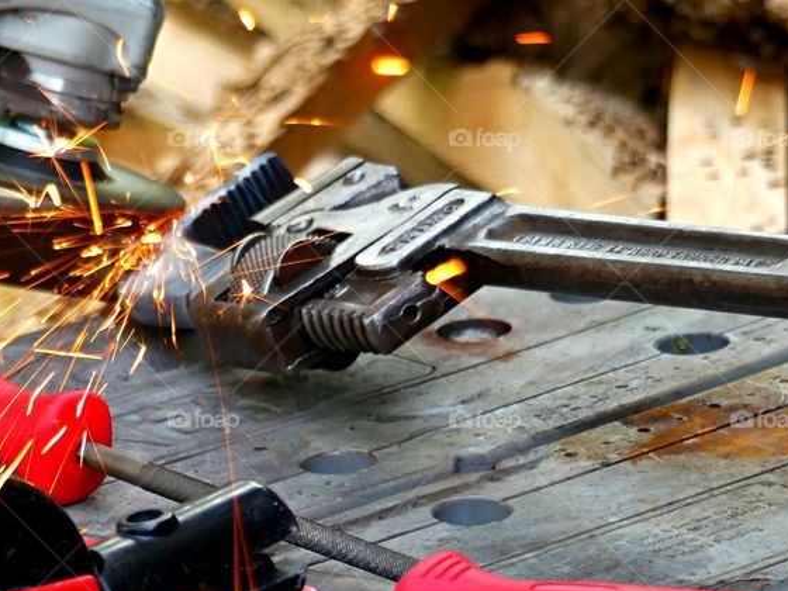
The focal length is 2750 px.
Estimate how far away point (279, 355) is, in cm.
93.2
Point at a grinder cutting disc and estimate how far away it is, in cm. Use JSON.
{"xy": [27, 169], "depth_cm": 99.5}
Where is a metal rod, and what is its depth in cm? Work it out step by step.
Position in the image: (200, 487)
Edge pixels: (82, 453), (408, 569)
Size in the image = sqrt((408 - 82)**2 + (569 - 453)**2) = 346 px
Physical size ~ 10.2 cm
Depth = focal length * physical size / size in the image = 2750 * 10.2 / 346 = 81.1 cm
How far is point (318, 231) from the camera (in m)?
0.937
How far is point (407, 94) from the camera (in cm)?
138.8
